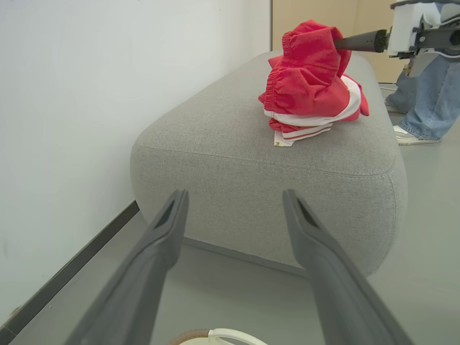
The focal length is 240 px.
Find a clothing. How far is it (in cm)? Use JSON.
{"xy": [312, 97], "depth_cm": 34.6}
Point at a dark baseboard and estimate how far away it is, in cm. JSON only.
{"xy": [29, 310], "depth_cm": 56.8}
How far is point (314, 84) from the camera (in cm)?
35.9
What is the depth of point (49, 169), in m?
0.574
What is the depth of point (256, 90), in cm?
64.9
